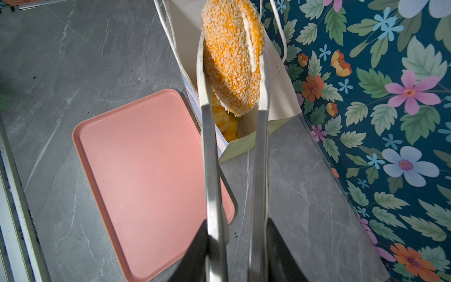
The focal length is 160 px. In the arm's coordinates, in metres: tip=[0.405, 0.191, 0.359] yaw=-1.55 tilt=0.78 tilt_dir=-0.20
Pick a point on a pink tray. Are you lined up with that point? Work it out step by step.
Pink tray: pixel (138, 146)
Where the gripper would land if lowered straight down: (234, 226)
Gap right in the image ≈ -0.179 m
Gap up in the image ≈ 0.115 m
Image right, in the arm's axes = (cos(yaw), sin(yaw)) = (cos(-1.55), sin(-1.55)) = (0.021, -1.000)
Image up, in the arm's axes = (-sin(yaw), cos(yaw)) = (1.000, 0.021)
Move = gap right * image right + gap up * image up = -0.179 * (0.021, -1.000) + 0.115 * (1.000, 0.021) = (0.111, 0.181) m
New position = tip + move = (0.405, 0.191) + (0.111, 0.181) = (0.516, 0.372) m
Length of the move = sqrt(0.111^2 + 0.181^2) = 0.212 m
Lined up (within 0.02 m)? 0.212 >= 0.02, so no
